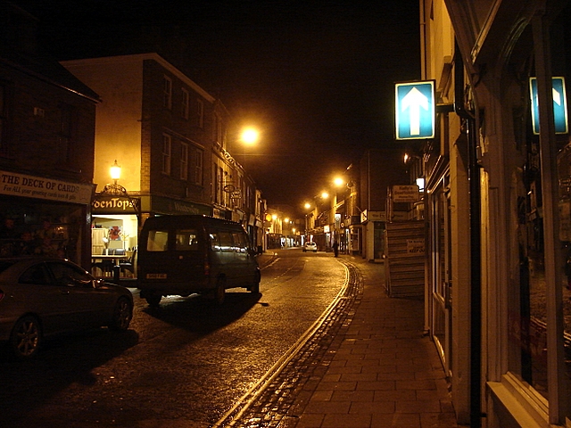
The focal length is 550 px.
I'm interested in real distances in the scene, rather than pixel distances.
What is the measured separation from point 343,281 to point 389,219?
6110 millimetres

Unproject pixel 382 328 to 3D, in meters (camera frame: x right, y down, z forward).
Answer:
(1.94, 2.30, 11.09)

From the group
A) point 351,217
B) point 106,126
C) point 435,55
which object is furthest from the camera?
point 351,217

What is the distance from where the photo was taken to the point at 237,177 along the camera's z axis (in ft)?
134

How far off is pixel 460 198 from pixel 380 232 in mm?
38663

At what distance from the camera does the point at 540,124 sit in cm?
329

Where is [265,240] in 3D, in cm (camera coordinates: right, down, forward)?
(-235, 308, 6469)

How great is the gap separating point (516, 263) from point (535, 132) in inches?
41.3

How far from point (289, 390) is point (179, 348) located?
3.11 meters

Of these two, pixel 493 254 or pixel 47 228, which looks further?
pixel 47 228

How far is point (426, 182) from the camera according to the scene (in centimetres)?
963

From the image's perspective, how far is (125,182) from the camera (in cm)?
2267

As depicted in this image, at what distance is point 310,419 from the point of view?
552 cm

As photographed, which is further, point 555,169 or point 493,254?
point 493,254

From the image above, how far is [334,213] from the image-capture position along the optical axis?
70.7 metres

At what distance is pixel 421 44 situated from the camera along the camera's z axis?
11.2 m

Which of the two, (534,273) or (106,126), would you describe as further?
(106,126)

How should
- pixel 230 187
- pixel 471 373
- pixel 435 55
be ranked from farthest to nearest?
pixel 230 187 > pixel 435 55 > pixel 471 373

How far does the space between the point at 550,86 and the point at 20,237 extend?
50.7 ft

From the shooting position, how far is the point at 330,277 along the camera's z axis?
24.0 m

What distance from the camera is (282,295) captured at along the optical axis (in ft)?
56.2

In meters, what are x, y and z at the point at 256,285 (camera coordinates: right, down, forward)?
(-0.91, 2.25, 17.31)

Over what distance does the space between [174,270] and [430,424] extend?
933cm
